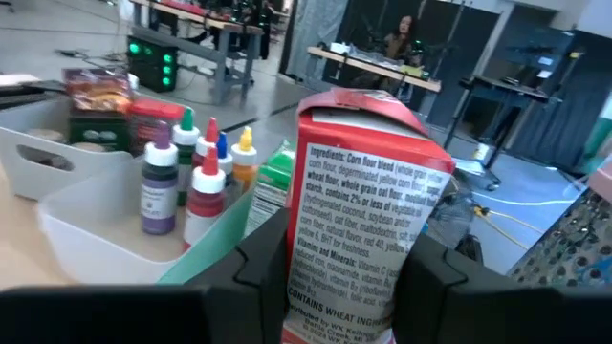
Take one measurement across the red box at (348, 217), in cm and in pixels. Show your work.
True size ≈ 3.1 cm
Opposite edges: (292, 213), (423, 223)
Size in pixels = sqrt((423 - 292)^2 + (223 - 213)^2) = 131 px
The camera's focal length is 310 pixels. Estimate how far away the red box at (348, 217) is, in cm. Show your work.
Depth = focal length * true size / size in pixels = 310 * 3.1 / 131 = 7.3 cm
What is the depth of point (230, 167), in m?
0.317
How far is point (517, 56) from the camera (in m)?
2.650
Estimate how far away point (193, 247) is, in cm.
23.7
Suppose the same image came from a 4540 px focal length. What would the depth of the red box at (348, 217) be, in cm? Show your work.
Depth = focal length * true size / size in pixels = 4540 * 3.1 / 131 = 107.4 cm
